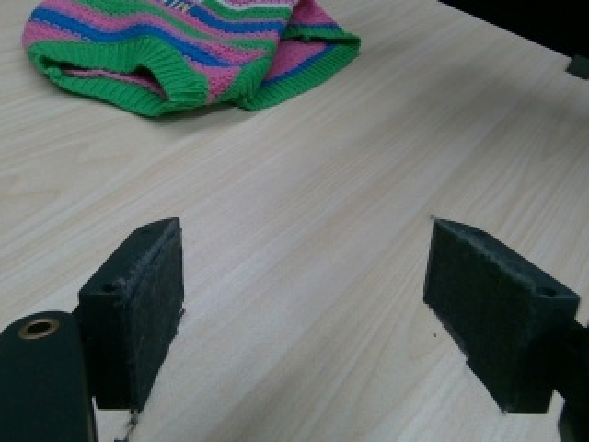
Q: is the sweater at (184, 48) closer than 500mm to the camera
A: yep
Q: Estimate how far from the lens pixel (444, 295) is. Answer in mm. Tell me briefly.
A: The z-distance from the camera to pixel (444, 295) is 96mm.
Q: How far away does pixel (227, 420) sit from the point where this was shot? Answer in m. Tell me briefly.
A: The distance between the lens and pixel (227, 420) is 0.137m.
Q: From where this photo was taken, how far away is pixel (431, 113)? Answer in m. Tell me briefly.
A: Seen from the camera, pixel (431, 113) lies at a depth of 0.292m.
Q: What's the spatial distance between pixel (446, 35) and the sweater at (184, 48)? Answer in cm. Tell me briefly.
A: The real-world distance between pixel (446, 35) and the sweater at (184, 48) is approximately 26.4cm.
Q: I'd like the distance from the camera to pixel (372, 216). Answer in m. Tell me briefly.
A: From the viewpoint of this photo, pixel (372, 216) is 0.214m away.
